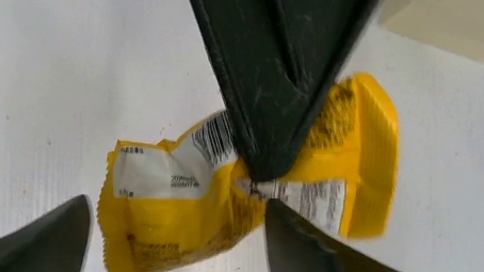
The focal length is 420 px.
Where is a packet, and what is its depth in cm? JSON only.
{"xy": [180, 201], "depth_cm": 14.9}
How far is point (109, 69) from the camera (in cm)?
33.3
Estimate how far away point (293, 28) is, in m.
0.128
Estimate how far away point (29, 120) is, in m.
0.321
